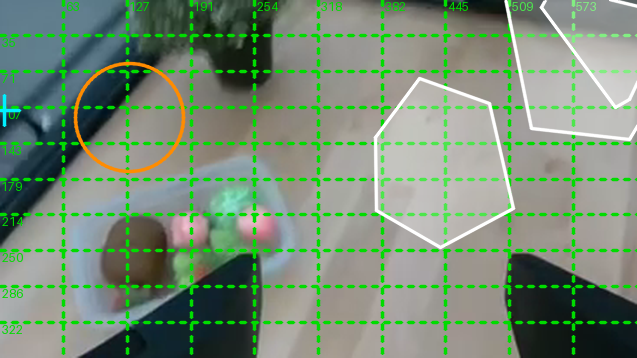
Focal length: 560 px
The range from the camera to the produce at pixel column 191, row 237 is 17.8 inches.
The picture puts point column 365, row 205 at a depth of 20.5 inches.
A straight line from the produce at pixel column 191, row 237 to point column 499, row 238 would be 10.3 inches long.
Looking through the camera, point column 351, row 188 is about 21.1 inches away.
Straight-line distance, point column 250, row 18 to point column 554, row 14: 14.6 inches.
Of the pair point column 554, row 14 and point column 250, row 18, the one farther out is point column 554, row 14.
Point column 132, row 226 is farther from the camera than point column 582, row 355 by 15.3 inches.
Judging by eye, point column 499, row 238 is 19.1 inches from the camera.
